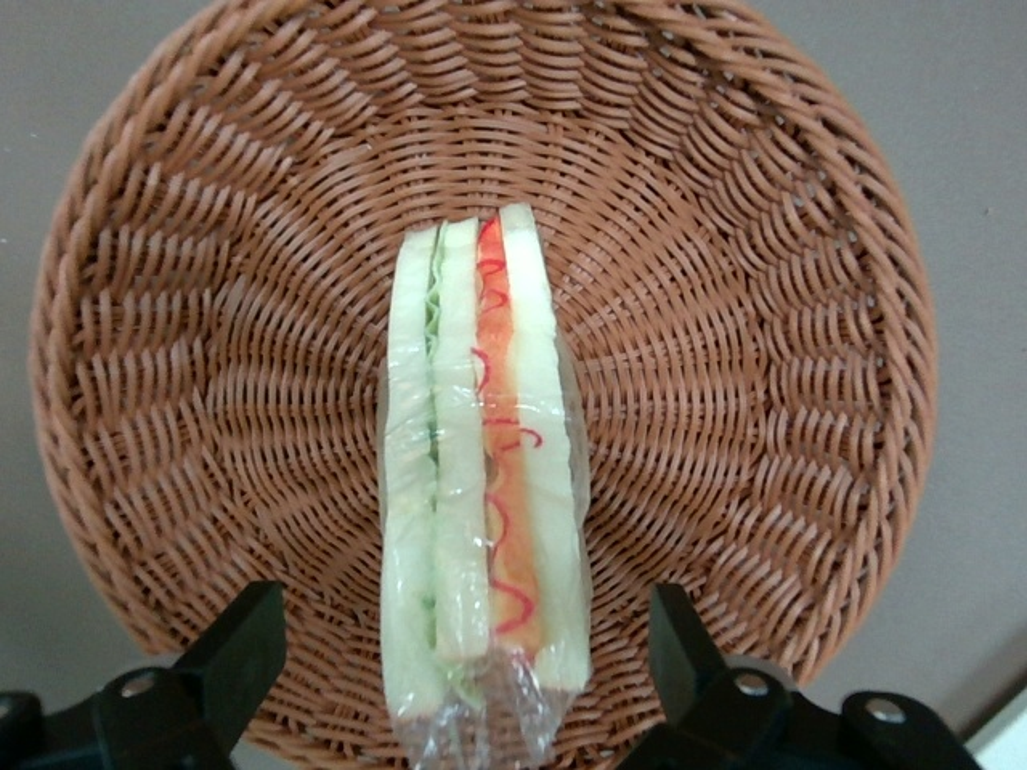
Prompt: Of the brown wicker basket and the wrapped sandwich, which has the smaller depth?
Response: wrapped sandwich

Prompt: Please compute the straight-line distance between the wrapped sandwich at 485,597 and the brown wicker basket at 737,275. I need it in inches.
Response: 6.2

